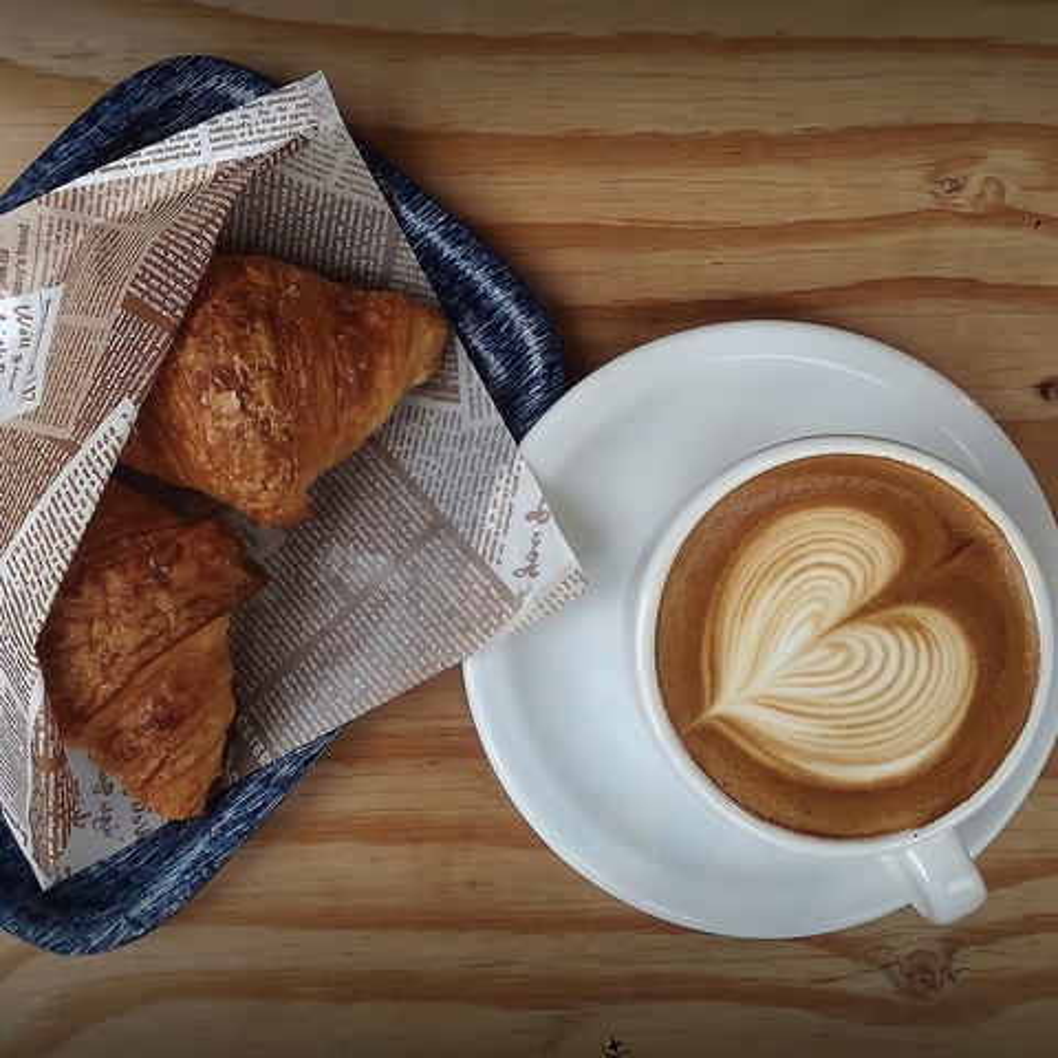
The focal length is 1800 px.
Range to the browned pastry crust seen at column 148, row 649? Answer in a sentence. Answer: It's 47.0 centimetres away.
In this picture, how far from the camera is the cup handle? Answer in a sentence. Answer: That's 43.5 centimetres.
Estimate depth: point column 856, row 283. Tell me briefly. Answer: About 51.3 centimetres from the camera.
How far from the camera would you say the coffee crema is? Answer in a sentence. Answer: It's 43.1 centimetres away.
